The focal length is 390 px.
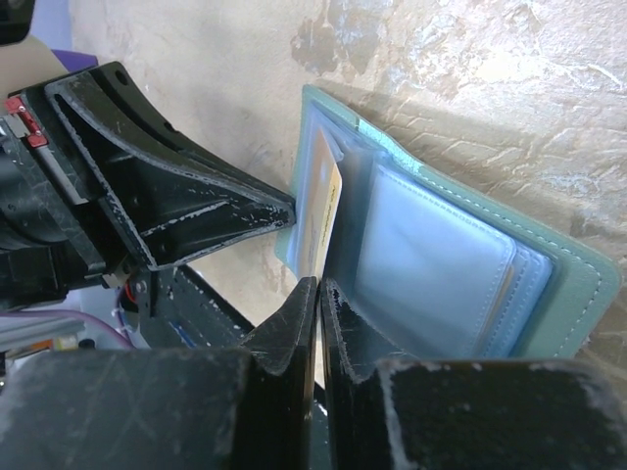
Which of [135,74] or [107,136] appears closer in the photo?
[107,136]

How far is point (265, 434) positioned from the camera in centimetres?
4.1

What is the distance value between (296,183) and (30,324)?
696mm

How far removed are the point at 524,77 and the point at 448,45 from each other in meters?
0.033

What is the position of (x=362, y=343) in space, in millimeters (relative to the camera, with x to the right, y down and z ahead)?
(9, 22, 84)

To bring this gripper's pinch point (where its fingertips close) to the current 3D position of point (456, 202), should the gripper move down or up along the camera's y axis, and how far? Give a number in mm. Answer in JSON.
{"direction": "up", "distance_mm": 32}

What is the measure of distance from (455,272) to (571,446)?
11.7 cm

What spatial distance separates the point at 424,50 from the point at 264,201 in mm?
102

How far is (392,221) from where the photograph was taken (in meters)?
0.156

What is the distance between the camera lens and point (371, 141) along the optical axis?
0.165 meters

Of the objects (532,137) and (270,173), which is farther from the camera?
(270,173)

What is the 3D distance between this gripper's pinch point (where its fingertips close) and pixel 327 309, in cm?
4.1

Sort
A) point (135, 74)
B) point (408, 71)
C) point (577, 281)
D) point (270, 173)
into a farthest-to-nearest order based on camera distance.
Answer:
point (135, 74) > point (270, 173) > point (408, 71) > point (577, 281)

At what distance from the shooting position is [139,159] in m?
0.177

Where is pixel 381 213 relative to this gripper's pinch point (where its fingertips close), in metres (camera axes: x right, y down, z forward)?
(0.026, -0.029, 0.010)

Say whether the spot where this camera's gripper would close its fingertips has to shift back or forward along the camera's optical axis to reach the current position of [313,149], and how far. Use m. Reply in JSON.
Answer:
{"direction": "forward", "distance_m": 0.037}

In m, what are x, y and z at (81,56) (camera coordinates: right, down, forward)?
(-0.282, -0.218, 0.448)

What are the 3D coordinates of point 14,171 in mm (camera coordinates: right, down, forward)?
(-145, -33, 179)

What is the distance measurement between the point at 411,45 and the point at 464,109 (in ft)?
0.119

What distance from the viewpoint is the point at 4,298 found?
13.62 inches

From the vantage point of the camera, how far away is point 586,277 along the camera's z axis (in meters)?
0.114

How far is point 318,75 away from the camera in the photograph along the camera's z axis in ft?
0.639

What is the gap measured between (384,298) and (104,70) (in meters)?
0.168

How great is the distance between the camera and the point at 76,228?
180 millimetres

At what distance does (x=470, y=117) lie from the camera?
141 mm

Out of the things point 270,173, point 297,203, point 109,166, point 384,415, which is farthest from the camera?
point 270,173

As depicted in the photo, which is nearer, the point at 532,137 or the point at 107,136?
the point at 532,137
